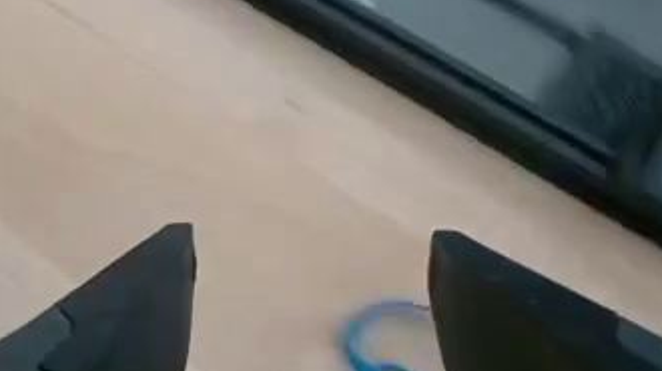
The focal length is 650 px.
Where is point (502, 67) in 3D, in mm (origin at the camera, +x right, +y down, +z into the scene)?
(340, -240, 1344)

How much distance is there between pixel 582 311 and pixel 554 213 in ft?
0.75

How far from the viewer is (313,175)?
0.28 metres

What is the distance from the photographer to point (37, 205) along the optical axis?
245 mm

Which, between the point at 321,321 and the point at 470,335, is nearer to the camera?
the point at 470,335

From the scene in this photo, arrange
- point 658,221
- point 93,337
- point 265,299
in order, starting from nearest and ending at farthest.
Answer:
point 93,337 → point 265,299 → point 658,221

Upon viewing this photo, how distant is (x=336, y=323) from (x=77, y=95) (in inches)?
5.75

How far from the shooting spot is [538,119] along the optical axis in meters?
0.30

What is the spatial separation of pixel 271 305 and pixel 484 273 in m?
0.17

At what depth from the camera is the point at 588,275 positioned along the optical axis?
0.940ft

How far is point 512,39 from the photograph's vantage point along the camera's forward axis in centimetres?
139.2

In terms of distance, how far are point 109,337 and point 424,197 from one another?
0.23 meters

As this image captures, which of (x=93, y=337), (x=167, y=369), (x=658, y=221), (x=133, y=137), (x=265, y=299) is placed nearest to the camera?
(x=93, y=337)

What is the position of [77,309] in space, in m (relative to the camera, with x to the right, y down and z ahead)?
(-0.029, 0.014, 0.071)

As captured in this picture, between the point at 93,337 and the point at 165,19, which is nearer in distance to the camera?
the point at 93,337

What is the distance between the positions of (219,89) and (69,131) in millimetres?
69

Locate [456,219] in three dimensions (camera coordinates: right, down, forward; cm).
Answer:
(5.2, 1.4, 28.6)

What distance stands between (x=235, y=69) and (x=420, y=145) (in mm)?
92

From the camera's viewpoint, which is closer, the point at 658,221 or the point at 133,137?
the point at 133,137

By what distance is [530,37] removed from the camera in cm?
140.6

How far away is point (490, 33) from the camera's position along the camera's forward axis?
4.550 feet

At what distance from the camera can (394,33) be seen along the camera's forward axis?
308 millimetres

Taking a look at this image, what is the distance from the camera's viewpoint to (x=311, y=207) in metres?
0.27
